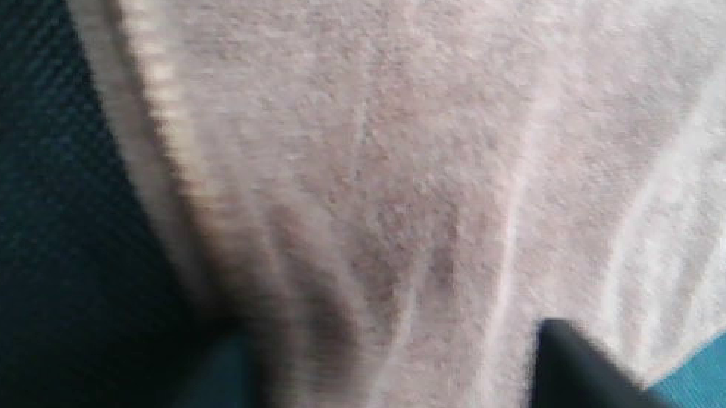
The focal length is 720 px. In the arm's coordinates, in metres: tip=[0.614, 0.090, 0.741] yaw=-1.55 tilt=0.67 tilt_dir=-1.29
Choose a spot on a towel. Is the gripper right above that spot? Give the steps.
Towel: at (478, 156)
Where the gripper would land: (341, 345)
Gap right in the picture ≈ 0.036 m
Gap up in the picture ≈ 0.031 m
Picture right, in the arm's axes = (cos(yaw), sin(yaw)) = (cos(-1.55), sin(-1.55)) = (0.021, -1.000)
Picture up, in the arm's axes = (-sin(yaw), cos(yaw)) = (1.000, 0.021)
Move = gap right × picture right + gap up × picture up = 0.036 × (0.021, -1.000) + 0.031 × (1.000, 0.021) = (0.032, -0.035) m
Goal = tip + move = (0.614, 0.090) + (0.032, -0.035) = (0.646, 0.055) m
Length of the move = √(0.032² + (-0.035)²) = 0.047 m
Lined up (within 0.02 m)? 0.047 ≥ 0.02, so no
